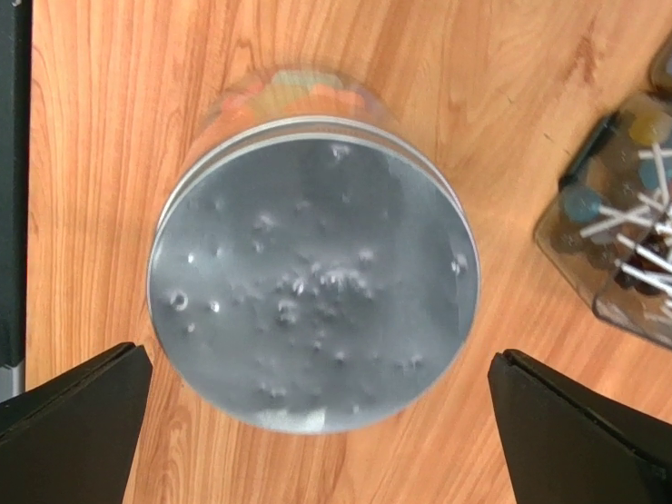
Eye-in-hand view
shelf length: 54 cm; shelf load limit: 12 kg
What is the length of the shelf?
54 cm
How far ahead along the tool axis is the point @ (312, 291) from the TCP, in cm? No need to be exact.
1 cm
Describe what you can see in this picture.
A round container with a dented metallic lid stands on a wood-grain surface, seen from above between two dark gripper fingers. At the right is a clear container holding white sticks and some coloured round pieces. A black object runs along the left edge.
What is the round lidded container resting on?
It is resting on a wood-grain surface.
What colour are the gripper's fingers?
Black
